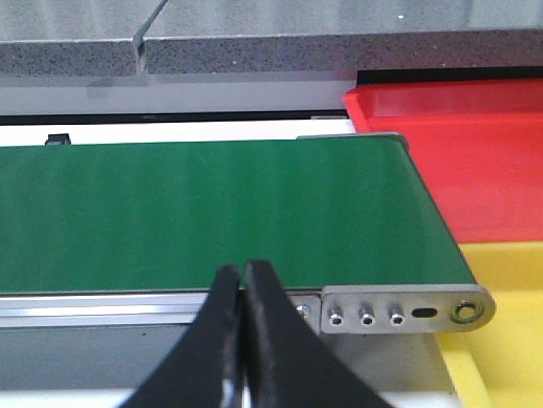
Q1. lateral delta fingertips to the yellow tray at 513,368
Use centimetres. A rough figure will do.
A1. right 15 cm

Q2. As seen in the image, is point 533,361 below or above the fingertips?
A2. below

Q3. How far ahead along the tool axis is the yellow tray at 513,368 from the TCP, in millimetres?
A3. 131 mm

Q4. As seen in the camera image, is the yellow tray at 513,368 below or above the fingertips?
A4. below

